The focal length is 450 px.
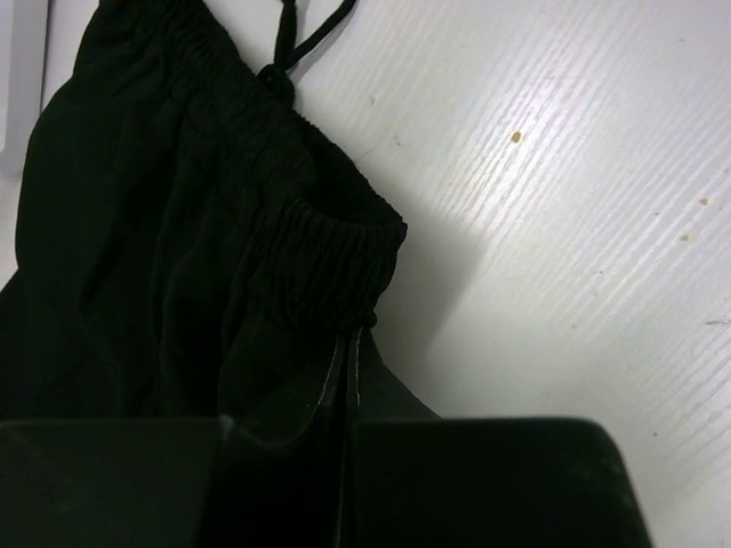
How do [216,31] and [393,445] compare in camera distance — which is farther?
[216,31]

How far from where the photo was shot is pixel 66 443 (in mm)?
33

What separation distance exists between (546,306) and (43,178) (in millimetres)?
274

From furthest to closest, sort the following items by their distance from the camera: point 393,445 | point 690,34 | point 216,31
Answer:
point 216,31
point 690,34
point 393,445

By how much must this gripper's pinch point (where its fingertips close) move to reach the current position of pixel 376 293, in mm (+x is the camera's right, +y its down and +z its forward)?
(8, -13, 16)

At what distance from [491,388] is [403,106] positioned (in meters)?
0.127

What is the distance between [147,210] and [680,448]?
0.255m

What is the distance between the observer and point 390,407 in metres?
0.082

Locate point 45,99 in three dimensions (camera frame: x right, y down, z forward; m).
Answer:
(-0.218, -0.120, 0.301)

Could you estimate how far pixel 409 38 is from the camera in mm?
194

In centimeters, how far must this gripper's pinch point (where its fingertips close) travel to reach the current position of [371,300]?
2.1

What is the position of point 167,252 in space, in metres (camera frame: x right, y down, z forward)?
(-0.099, -0.012, 0.223)

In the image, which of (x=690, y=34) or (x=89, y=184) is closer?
(x=690, y=34)

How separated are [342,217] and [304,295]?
3.7cm

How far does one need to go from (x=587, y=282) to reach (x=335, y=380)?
0.117 m

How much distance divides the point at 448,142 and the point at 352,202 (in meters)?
0.048

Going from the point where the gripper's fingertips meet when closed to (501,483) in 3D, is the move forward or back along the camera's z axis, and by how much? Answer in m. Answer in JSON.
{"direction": "back", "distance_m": 0.118}

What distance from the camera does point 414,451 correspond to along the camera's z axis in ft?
0.105

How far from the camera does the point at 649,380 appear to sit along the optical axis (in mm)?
164

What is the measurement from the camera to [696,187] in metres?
0.154

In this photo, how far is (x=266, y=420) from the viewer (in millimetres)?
74

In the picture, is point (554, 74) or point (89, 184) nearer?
point (554, 74)

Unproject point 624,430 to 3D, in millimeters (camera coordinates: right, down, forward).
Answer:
(96, 58, 168)

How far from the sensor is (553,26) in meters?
0.170

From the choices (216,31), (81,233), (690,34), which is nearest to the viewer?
(690,34)

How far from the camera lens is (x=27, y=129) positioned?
0.982 ft

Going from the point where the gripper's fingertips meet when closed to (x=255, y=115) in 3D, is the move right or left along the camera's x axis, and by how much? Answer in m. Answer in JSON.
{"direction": "left", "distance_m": 0.045}
